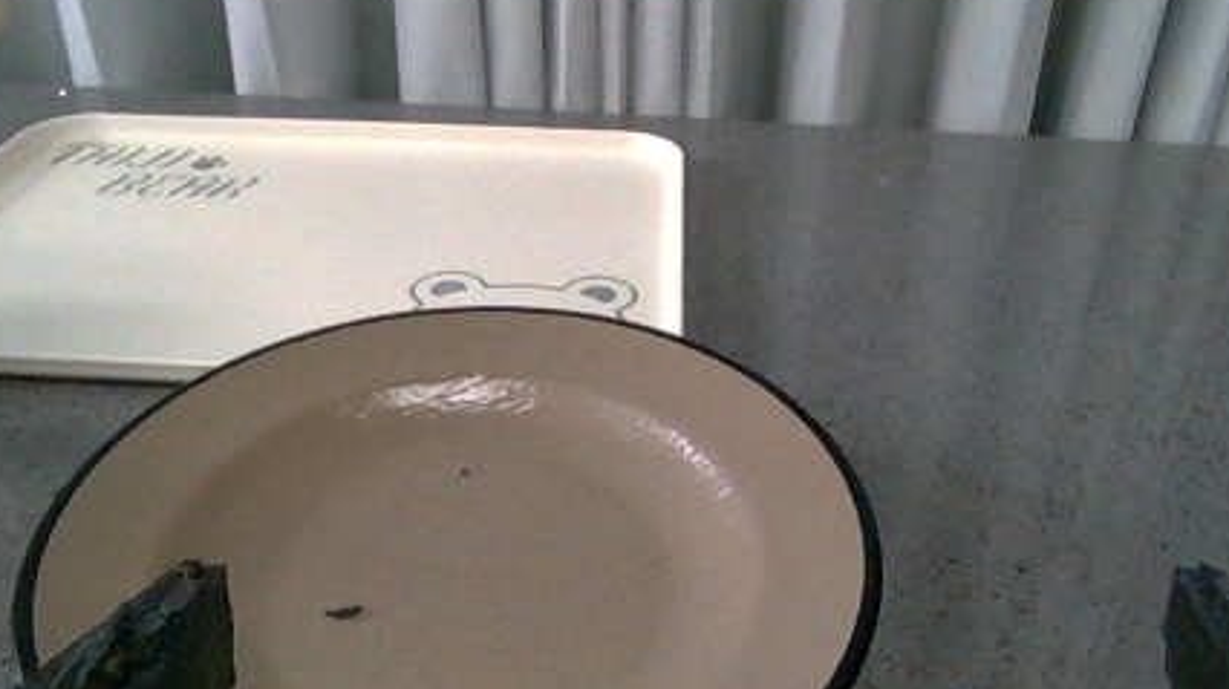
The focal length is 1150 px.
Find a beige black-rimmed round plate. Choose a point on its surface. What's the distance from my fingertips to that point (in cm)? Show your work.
Where the fingertips would meet: pixel (670, 597), depth: about 10.0 cm
Beige black-rimmed round plate: pixel (552, 557), depth: about 34.5 cm
Forward = object depth - fingertip depth = 34.5 - 10.0 = 24.5 cm
Right of the fingertips: about -1.6 cm
Down from the fingertips: about 4.3 cm
Total distance = sqrt(forward^2 + right^2 + down^2) = sqrt(24.5^2 + (-1.6)^2 + 4.3^2) = 24.9 cm
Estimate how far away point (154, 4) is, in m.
0.742
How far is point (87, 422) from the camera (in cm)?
43.2
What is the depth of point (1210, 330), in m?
0.498
